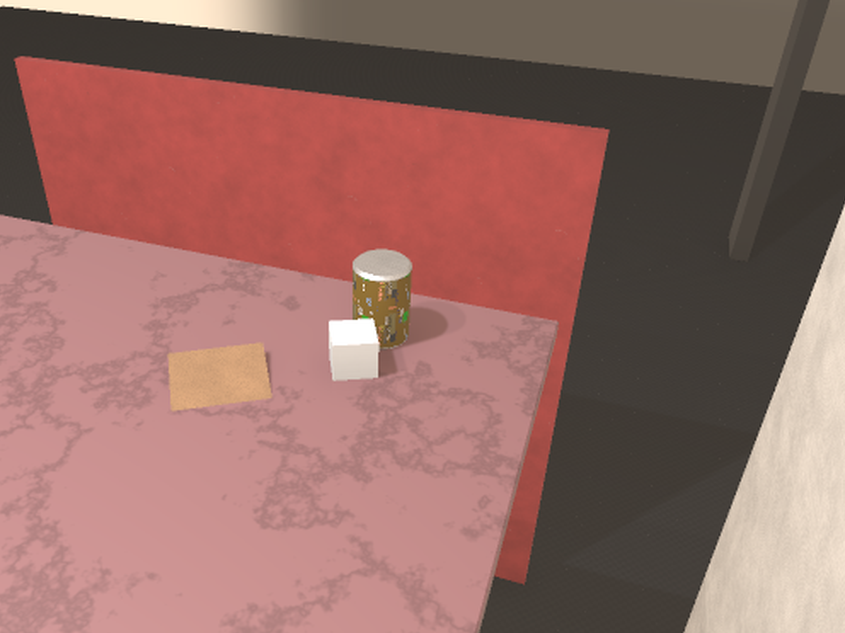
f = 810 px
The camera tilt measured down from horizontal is 34°.
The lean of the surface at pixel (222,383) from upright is 79°.
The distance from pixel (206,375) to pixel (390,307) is 0.238 m.
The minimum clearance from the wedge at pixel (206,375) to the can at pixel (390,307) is 0.118 m.
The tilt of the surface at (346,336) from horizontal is 1°.
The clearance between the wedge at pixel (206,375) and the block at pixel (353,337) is 0.076 m.
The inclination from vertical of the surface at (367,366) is 0°.
